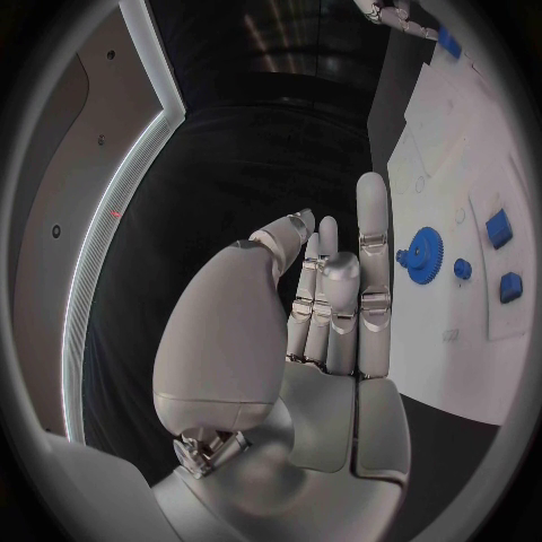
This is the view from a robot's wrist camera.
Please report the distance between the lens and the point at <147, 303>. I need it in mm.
roughly 557 mm
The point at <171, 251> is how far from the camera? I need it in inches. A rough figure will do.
roughly 23 in
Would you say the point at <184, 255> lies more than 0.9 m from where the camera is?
no
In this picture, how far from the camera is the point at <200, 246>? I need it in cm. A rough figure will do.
roughly 58 cm
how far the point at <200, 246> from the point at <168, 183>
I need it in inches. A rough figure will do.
roughly 19 in
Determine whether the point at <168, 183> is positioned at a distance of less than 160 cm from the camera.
yes
